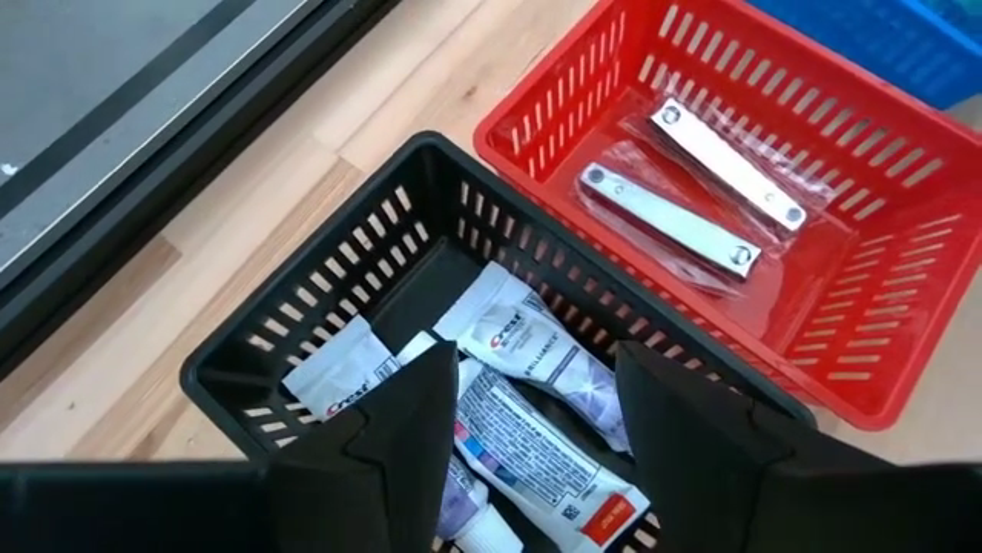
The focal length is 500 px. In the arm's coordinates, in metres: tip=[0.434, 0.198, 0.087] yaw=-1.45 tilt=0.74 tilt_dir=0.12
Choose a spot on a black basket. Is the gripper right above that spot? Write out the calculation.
Black basket: pixel (434, 220)
Where the gripper would land: (524, 412)
Offset right in the picture ≈ -0.034 m
Offset up in the picture ≈ 0.074 m
Picture right, in the arm's axes = (cos(yaw), sin(yaw)) = (cos(-1.45), sin(-1.45)) = (0.121, -0.993)
Picture up, in the arm's axes = (-sin(yaw), cos(yaw)) = (0.993, 0.121)
Move = offset right × picture right + offset up × picture up = -0.034 × (0.121, -0.993) + 0.074 × (0.993, 0.121) = (0.069, 0.043) m
New position = tip + move = (0.434, 0.198) + (0.069, 0.043) = (0.503, 0.241) m
Length of the move = √(0.069² + 0.043²) = 0.081 m
Lined up (within 0.02 m)? 0.081 ≥ 0.02, so no
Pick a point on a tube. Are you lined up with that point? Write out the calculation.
Tube: pixel (507, 331)
Where the gripper would land: (524, 412)
Offset right in the picture ≈ -0.007 m
Offset up in the picture ≈ 0.029 m
Picture right, in the arm's axes = (cos(yaw), sin(yaw)) = (cos(-1.45), sin(-1.45)) = (0.121, -0.993)
Picture up, in the arm's axes = (-sin(yaw), cos(yaw)) = (0.993, 0.121)
Move = offset right × picture right + offset up × picture up = -0.007 × (0.121, -0.993) + 0.029 × (0.993, 0.121) = (0.028, 0.010) m
New position = tip + move = (0.434, 0.198) + (0.028, 0.010) = (0.462, 0.208) m
Length of the move = √(0.028² + 0.010²) = 0.030 m
Lined up (within 0.02 m)? 0.030 ≥ 0.02, so no
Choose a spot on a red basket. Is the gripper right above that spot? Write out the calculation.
Red basket: pixel (881, 271)
Where the gripper would land: (524, 412)
Offset right in the picture ≈ 0.132 m
Offset up in the picture ≈ 0.049 m
Picture right, in the arm's axes = (cos(yaw), sin(yaw)) = (cos(-1.45), sin(-1.45)) = (0.121, -0.993)
Picture up, in the arm's axes = (-sin(yaw), cos(yaw)) = (0.993, 0.121)
Move = offset right × picture right + offset up × picture up = 0.132 × (0.121, -0.993) + 0.049 × (0.993, 0.121) = (0.065, -0.125) m
New position = tip + move = (0.434, 0.198) + (0.065, -0.125) = (0.499, 0.073) m
Length of the move = √(0.065² + (-0.125)²) = 0.141 m
Lined up (within 0.02 m)? 0.141 ≥ 0.02, so no
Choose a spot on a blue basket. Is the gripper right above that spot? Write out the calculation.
Blue basket: pixel (892, 36)
Where the gripper would land: (524, 412)
Offset right in the picture ≈ 0.147 m
Offset up in the picture ≈ 0.140 m
Picture right, in the arm's axes = (cos(yaw), sin(yaw)) = (cos(-1.45), sin(-1.45)) = (0.121, -0.993)
Picture up, in the arm's axes = (-sin(yaw), cos(yaw)) = (0.993, 0.121)
Move = offset right × picture right + offset up × picture up = 0.147 × (0.121, -0.993) + 0.140 × (0.993, 0.121) = (0.157, -0.129) m
New position = tip + move = (0.434, 0.198) + (0.157, -0.129) = (0.591, 0.069) m
Length of the move = √(0.157² + (-0.129)²) = 0.203 m
Lined up (within 0.02 m)? 0.203 ≥ 0.02, so no
